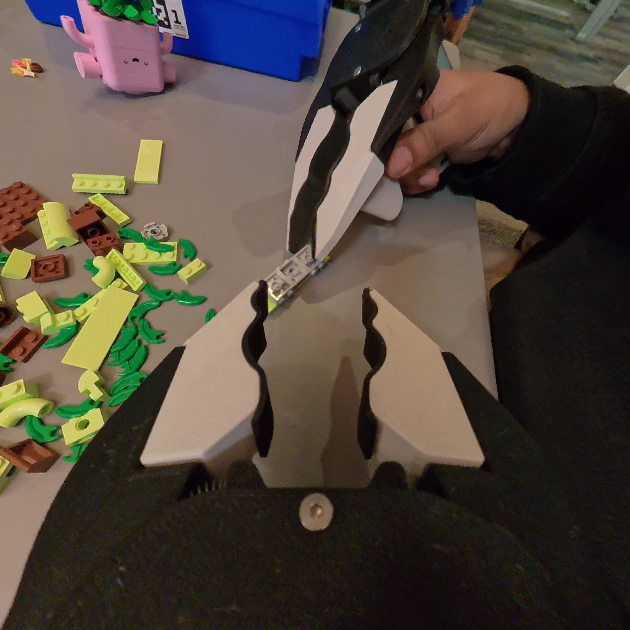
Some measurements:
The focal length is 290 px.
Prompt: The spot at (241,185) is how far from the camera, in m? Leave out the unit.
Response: 0.233

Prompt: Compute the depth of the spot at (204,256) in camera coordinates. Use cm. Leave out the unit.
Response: 19.8

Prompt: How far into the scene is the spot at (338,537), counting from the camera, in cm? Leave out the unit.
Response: 4.7

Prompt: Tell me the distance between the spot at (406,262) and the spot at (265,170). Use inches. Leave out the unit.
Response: 5.6

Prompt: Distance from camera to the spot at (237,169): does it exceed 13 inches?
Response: No.

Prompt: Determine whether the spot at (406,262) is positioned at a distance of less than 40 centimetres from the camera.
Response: Yes.

